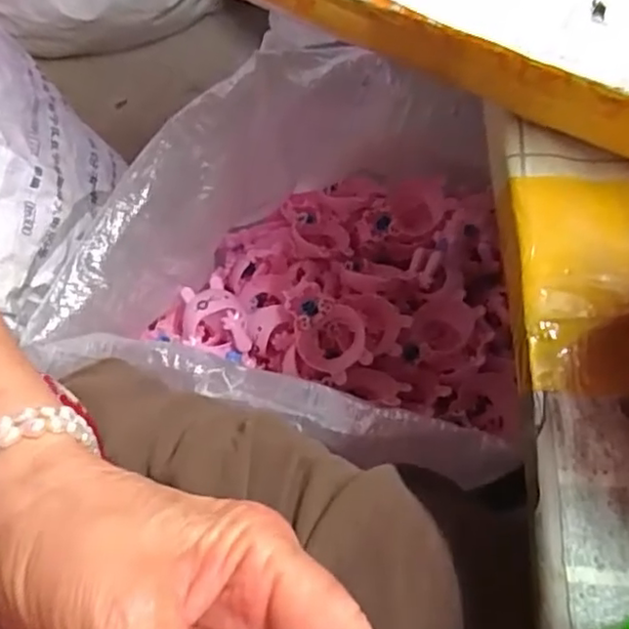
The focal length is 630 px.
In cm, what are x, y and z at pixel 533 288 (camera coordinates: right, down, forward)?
(8.7, -1.0, 24.9)

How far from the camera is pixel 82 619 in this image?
0.532 ft

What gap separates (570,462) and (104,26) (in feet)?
4.195

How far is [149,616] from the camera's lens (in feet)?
0.533

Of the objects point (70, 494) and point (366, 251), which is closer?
point (70, 494)

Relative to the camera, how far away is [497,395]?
22.70 inches

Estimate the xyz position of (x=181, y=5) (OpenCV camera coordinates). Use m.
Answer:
(-0.259, -0.602, 1.231)

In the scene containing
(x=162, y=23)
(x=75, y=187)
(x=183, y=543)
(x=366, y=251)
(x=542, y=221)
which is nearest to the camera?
(x=183, y=543)

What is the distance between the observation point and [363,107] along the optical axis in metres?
0.560

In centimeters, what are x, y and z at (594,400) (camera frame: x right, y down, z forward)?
(10.2, 3.1, 22.8)

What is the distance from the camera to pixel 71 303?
46.2 centimetres

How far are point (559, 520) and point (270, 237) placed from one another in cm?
53.7

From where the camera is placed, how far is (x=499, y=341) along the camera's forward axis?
24.40 inches

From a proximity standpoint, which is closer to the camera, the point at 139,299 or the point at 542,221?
the point at 542,221

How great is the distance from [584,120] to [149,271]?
35.7 cm

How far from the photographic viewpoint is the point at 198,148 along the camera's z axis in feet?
1.713

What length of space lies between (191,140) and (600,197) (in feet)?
1.133

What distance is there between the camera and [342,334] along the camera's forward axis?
59.7 centimetres

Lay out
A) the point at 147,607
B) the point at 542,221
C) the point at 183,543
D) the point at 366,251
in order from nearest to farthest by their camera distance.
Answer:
the point at 147,607, the point at 183,543, the point at 542,221, the point at 366,251

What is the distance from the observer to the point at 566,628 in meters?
0.197

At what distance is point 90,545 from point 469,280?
21.31 inches

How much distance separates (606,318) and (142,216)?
367mm

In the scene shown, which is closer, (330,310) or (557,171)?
(557,171)
